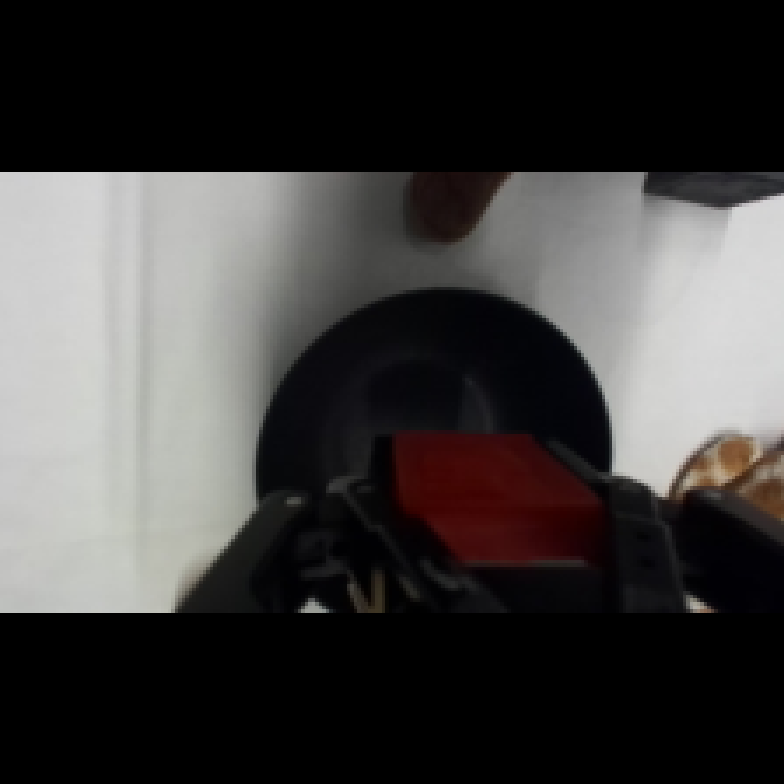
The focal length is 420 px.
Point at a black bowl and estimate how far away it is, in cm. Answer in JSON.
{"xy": [428, 362], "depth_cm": 24.3}
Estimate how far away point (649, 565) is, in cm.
8.0
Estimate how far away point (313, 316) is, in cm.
24.0
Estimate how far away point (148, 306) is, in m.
0.228
